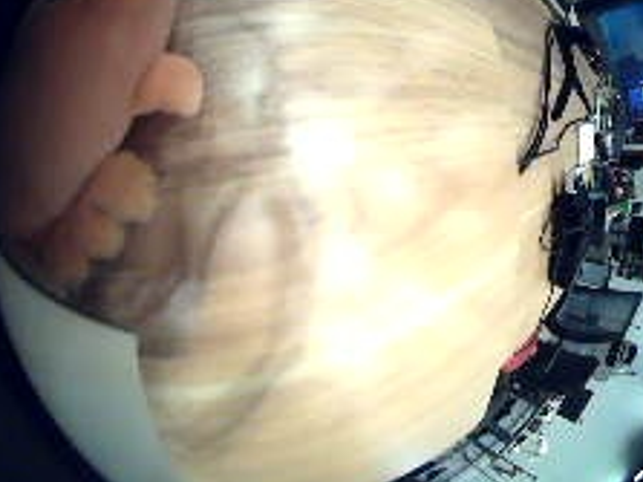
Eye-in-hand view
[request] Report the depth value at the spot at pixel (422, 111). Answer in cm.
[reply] It's 8.5 cm away.
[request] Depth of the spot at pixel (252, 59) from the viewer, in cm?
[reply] 6.4 cm.
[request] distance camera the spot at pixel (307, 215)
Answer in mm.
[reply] The spot at pixel (307, 215) sits about 87 mm away.
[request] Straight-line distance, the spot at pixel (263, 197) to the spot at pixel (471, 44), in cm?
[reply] It's about 15.9 cm.
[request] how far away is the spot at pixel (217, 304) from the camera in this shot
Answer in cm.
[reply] The spot at pixel (217, 304) sits about 8.9 cm away.
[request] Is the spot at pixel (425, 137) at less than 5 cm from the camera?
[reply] No.
